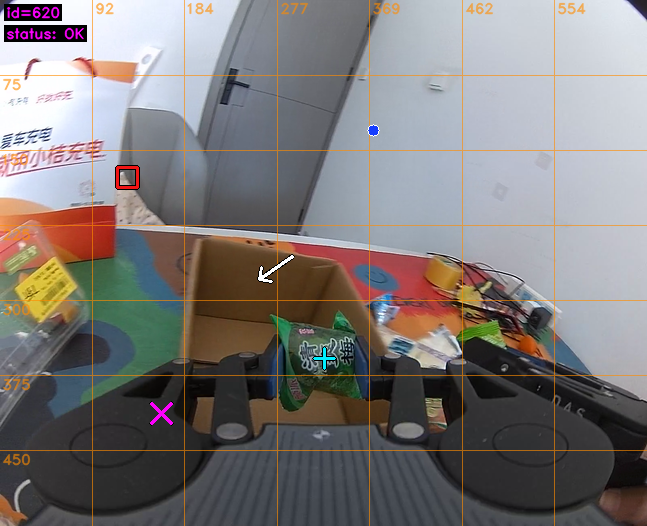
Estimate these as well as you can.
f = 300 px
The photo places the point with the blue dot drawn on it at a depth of 1.546 m.
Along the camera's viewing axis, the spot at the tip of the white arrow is 0.315 m out.
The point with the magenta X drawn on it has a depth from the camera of 0.060 m.
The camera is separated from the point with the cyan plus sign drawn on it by 0.131 m.
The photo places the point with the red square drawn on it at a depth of 0.718 m.
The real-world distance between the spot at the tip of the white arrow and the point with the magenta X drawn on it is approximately 0.257 m.
